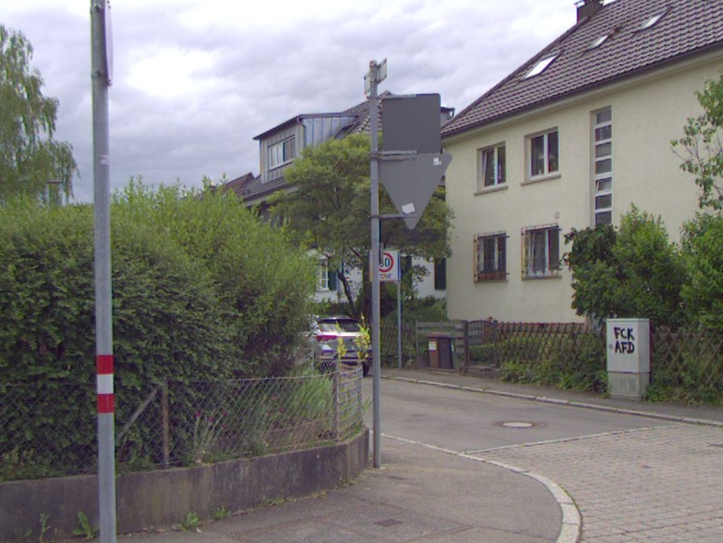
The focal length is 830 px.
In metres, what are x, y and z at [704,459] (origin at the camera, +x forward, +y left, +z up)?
(9.86, -3.95, -2.09)

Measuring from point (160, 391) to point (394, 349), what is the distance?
57.2 feet

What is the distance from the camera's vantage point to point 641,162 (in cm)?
2147

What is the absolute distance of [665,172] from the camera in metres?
20.9

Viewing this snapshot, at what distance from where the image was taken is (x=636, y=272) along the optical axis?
1683 centimetres

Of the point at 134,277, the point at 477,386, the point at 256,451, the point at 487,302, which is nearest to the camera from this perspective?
the point at 134,277

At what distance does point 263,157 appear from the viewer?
133ft

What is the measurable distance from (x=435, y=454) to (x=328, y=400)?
221 centimetres

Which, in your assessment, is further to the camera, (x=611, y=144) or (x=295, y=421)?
(x=611, y=144)

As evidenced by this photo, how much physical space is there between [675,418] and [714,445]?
2326mm

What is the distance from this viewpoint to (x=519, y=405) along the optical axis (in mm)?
14371

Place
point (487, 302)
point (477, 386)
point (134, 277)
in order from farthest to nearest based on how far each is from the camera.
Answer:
point (487, 302) → point (477, 386) → point (134, 277)

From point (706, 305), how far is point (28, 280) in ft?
42.6

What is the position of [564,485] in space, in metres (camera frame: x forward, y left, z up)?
(8.09, -1.95, -1.99)

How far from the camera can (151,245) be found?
20.4ft

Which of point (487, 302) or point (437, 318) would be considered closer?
point (437, 318)

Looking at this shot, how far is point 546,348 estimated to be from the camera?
18.4 meters

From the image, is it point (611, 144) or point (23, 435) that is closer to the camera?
point (23, 435)

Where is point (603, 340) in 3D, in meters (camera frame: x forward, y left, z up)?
(16.47, -4.65, -1.31)

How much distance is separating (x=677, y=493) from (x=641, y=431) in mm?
4165

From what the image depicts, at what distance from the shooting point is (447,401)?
14.9 m

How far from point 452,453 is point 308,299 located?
3.35 metres

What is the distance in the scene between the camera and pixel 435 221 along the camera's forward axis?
24878mm
